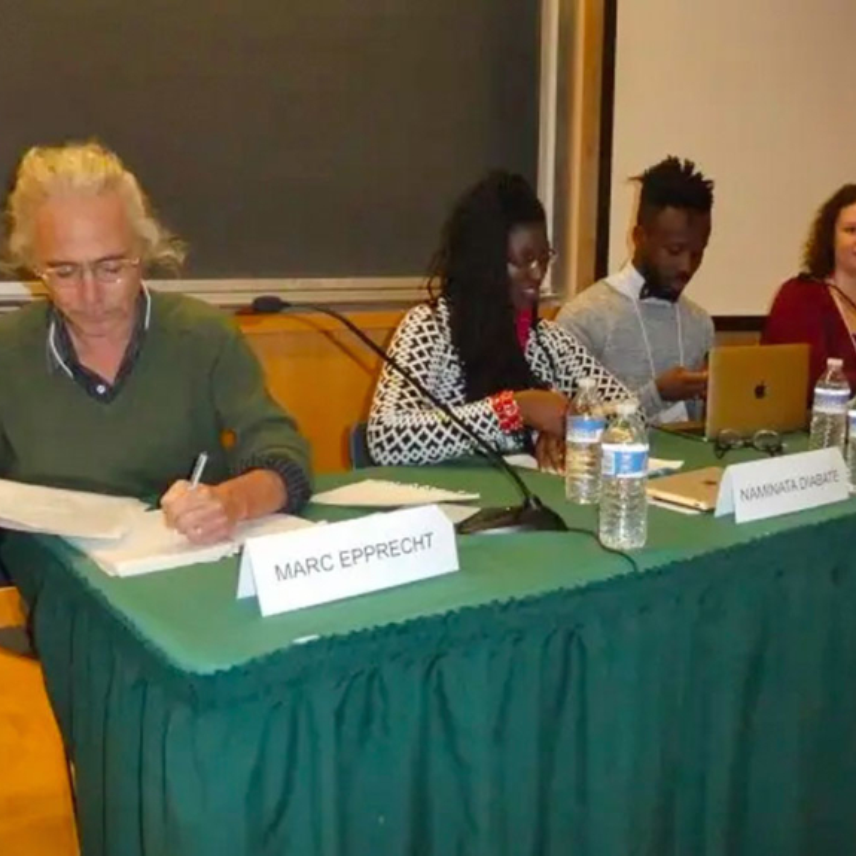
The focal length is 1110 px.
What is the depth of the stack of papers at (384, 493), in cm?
166.4
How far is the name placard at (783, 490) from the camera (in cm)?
160.1
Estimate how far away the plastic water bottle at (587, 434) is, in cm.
166.5
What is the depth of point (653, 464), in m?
1.889
